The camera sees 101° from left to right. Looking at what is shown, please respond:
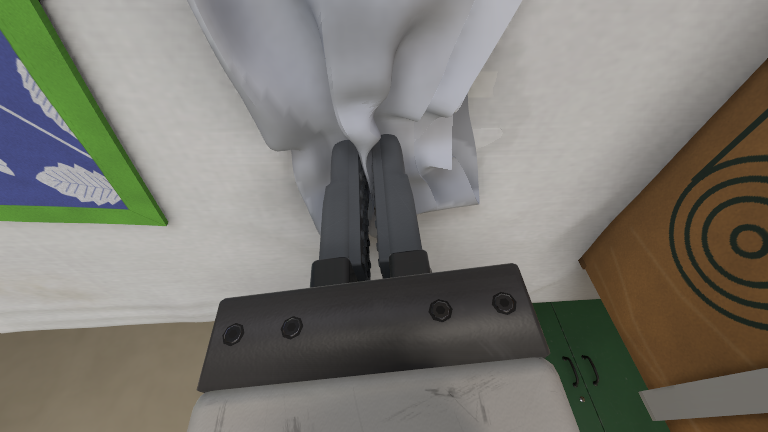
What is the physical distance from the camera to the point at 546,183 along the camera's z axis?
0.507 feet

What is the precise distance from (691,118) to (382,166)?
0.425 feet

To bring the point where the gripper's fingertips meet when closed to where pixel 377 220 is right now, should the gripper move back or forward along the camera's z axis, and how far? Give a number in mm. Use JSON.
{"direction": "back", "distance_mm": 32}

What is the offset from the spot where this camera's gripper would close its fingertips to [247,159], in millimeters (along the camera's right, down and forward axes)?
(-49, 2, 2)

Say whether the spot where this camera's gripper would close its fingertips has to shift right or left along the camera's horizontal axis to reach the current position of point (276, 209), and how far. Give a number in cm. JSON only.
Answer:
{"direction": "left", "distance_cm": 4.6}

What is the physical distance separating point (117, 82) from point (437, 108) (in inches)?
4.08

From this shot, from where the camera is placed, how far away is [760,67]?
11.3 centimetres

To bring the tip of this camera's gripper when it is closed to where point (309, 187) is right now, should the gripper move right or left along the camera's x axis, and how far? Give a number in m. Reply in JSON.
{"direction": "left", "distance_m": 0.025}

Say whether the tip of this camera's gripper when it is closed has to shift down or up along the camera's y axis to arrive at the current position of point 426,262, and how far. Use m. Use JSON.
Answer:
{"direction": "down", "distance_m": 0.037}

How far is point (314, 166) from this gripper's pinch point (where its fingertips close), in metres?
0.02

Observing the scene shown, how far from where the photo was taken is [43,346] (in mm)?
1876

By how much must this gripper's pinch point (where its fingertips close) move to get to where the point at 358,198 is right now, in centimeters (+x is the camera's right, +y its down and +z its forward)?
(-0.2, 1.9, -2.6)

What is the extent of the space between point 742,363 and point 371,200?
15.5cm

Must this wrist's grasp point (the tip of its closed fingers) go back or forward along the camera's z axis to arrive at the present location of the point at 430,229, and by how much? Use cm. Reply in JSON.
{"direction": "forward", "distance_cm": 5.0}

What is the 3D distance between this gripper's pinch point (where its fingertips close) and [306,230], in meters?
0.06

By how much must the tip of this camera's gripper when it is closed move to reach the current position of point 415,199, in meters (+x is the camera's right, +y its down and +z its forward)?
(0.021, 0.018, 0.018)

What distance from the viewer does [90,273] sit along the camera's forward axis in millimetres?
188

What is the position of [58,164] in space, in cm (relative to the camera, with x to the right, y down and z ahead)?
(-12.5, -2.0, 12.3)

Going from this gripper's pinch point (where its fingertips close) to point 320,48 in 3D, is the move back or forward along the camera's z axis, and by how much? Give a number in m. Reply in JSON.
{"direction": "back", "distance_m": 0.035}

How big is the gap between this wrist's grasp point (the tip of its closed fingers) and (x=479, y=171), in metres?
0.05
